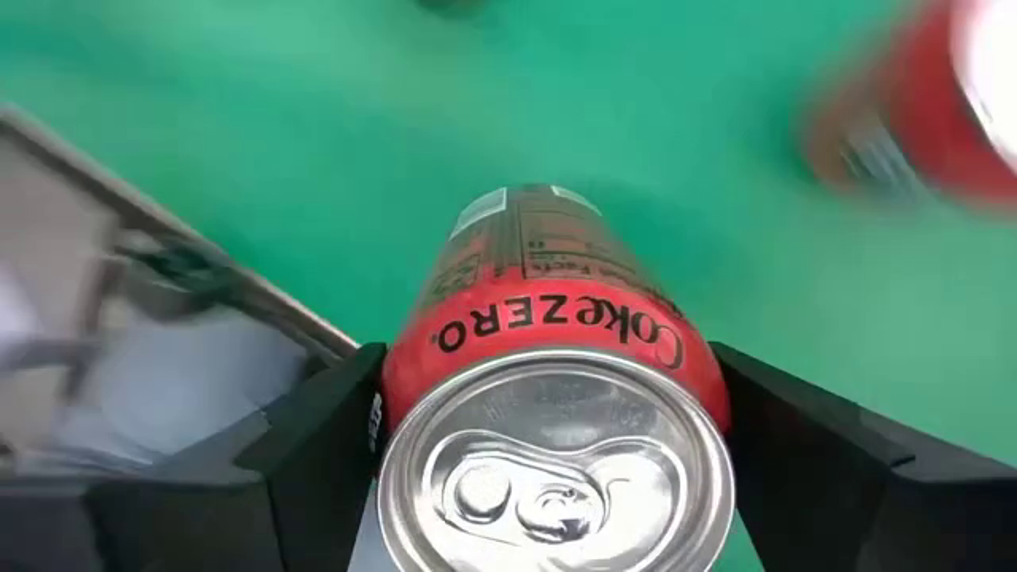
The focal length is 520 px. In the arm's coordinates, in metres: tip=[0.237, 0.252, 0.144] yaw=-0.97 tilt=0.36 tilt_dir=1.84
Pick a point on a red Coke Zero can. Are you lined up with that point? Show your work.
Red Coke Zero can: pixel (547, 358)
Where the gripper would land: (553, 368)
Offset right in the image ≈ 0.008 m
Offset up in the image ≈ 0.017 m
Image right, in the arm's axes = (cos(yaw), sin(yaw)) = (cos(-0.97), sin(-0.97)) = (0.565, -0.825)
Image up, in the arm's axes = (-sin(yaw), cos(yaw)) = (0.825, 0.565)
Move = offset right × image right + offset up × image up = 0.008 × (0.565, -0.825) + 0.017 × (0.825, 0.565) = (0.019, 0.003) m
Goal = tip + move = (0.237, 0.252) + (0.019, 0.003) = (0.256, 0.255) m
Distance to move = √(0.019² + 0.003²) = 0.019 m
Lined up (within 0.02 m)? 0.019 < 0.02, so yes
